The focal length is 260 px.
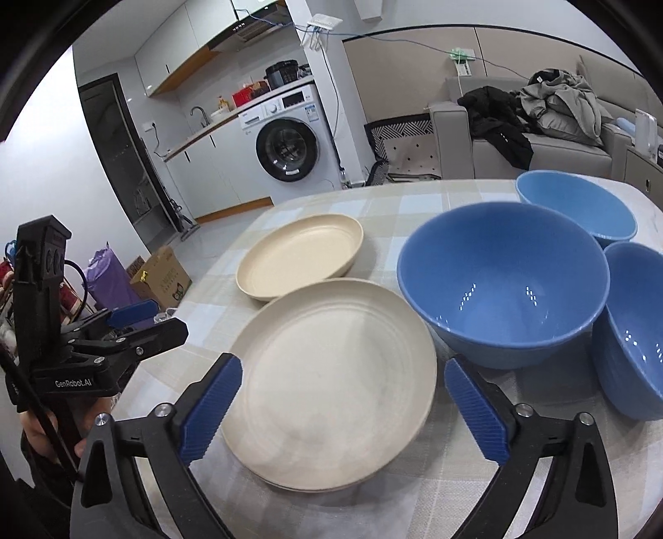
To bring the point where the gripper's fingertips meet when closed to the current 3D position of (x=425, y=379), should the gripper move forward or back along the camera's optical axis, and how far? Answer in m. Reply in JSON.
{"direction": "forward", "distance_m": 0.059}

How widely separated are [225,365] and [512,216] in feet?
0.902

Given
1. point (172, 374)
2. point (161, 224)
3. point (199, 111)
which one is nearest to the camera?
point (172, 374)

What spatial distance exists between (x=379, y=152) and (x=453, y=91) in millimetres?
913

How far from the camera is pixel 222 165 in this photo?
6.619 feet

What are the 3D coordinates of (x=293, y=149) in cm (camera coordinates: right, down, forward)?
(-39.8, -111.3, 182.5)

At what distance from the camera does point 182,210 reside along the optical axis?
8.258ft

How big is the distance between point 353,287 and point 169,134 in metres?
3.354

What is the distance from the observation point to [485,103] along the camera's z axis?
1.023 meters

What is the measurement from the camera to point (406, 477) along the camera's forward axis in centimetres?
15.1

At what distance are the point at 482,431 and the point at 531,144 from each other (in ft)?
5.439

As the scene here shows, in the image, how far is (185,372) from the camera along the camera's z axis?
29.3 centimetres

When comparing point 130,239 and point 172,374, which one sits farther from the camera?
point 130,239

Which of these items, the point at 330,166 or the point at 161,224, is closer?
the point at 330,166

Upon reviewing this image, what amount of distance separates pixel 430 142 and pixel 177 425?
239.8cm

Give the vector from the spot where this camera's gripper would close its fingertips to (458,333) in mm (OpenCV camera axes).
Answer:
(66, -9, 6)

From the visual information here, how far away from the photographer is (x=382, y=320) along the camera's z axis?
0.254 meters

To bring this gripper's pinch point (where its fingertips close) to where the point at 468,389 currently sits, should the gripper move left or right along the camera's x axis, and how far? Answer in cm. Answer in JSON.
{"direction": "right", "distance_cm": 4.6}

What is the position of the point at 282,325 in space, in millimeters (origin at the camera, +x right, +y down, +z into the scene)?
(-70, 45, 288)

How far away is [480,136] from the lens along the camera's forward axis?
3.690 ft

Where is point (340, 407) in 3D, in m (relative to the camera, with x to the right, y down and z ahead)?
(-0.002, 0.106, 0.206)

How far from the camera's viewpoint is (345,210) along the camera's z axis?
51.4cm

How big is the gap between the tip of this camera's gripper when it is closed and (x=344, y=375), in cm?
11.1

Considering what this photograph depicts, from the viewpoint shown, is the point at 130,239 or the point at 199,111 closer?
the point at 130,239

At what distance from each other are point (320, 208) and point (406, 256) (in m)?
0.394

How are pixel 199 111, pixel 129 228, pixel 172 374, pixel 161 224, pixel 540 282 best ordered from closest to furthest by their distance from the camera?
pixel 540 282 < pixel 172 374 < pixel 129 228 < pixel 199 111 < pixel 161 224

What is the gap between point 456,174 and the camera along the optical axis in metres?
1.337
